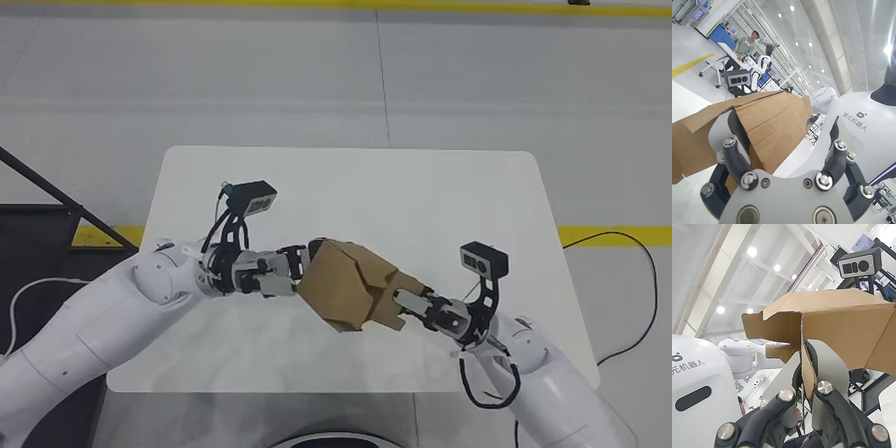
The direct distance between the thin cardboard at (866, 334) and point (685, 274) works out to 4.14 m.
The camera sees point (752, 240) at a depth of 3.61 m.
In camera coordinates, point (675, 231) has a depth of 2.95 m.
